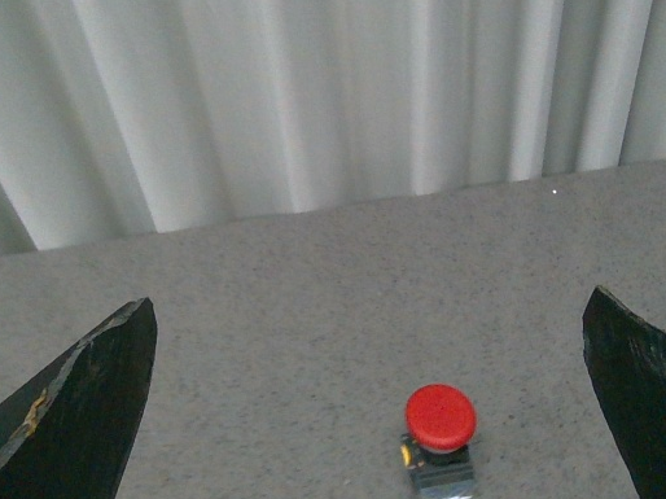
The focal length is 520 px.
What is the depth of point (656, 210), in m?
0.521
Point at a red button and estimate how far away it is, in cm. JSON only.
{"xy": [438, 411], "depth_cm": 28.5}
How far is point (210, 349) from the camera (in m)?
0.447
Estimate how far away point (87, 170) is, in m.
0.584
